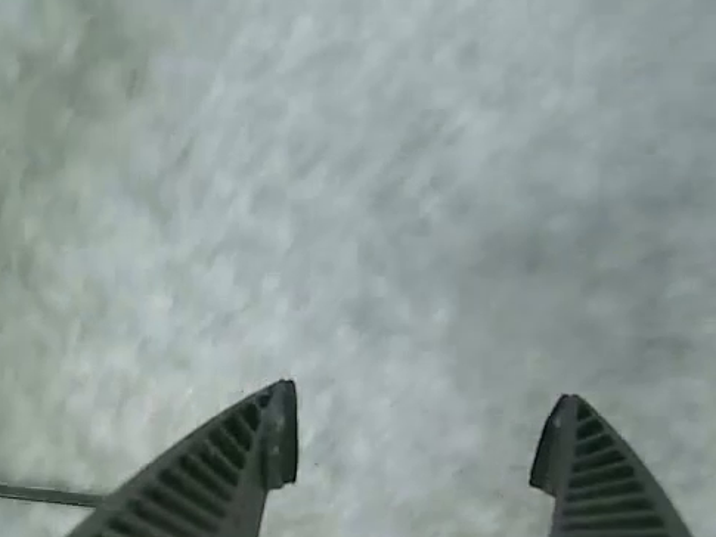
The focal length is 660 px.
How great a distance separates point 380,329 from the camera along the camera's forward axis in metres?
0.226

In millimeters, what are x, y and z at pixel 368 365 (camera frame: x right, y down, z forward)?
(4, 33, 227)

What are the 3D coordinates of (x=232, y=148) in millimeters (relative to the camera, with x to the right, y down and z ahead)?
(-40, -38, 215)

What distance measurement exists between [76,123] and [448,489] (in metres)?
0.173

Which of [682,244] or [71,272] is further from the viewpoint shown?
[682,244]

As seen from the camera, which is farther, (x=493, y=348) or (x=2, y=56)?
(x=493, y=348)

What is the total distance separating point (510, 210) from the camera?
229 mm

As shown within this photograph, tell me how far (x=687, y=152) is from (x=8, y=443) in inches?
9.76

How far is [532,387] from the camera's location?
235 mm

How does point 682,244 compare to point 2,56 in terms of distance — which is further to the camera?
point 682,244

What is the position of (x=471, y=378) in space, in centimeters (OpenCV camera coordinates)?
(4.0, 3.9, 23.2)

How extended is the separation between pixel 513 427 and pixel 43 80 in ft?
0.627

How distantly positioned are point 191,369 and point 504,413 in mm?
110

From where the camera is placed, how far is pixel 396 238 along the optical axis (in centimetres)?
22.5

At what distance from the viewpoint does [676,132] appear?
0.234 m

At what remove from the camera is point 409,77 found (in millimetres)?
220

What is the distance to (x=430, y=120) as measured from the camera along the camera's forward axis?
22.2cm

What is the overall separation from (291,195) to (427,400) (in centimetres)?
8.5

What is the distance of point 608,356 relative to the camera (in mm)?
238

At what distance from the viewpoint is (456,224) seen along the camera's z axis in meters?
0.227

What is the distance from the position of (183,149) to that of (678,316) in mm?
181
